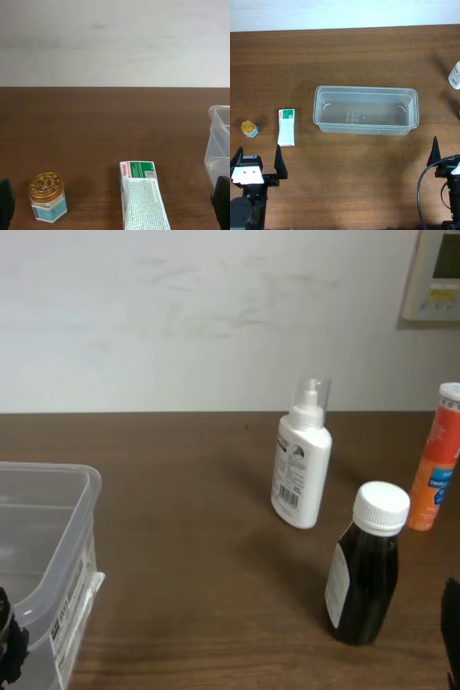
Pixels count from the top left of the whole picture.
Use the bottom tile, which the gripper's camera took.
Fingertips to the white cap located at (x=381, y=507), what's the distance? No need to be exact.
17 cm
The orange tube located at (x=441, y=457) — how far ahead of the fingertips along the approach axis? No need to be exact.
26 cm
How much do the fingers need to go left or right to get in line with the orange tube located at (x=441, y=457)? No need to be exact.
Right 20 cm
